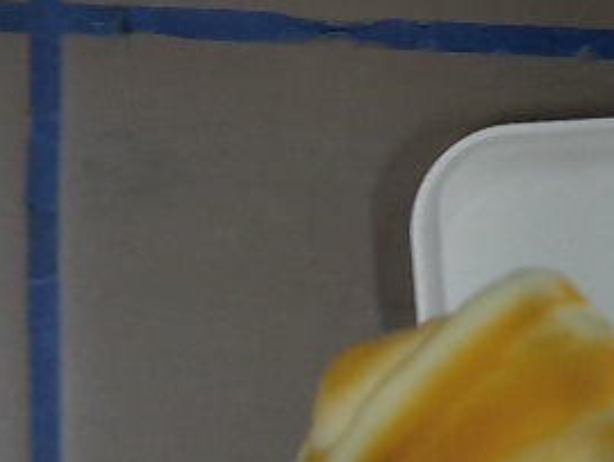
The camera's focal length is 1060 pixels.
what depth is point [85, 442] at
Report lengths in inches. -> 14in
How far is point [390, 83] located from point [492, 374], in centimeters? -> 22cm
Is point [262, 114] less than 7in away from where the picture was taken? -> No
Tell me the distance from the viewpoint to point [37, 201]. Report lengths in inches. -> 14in
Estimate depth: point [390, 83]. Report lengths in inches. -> 14in
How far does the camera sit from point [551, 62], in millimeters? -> 349mm
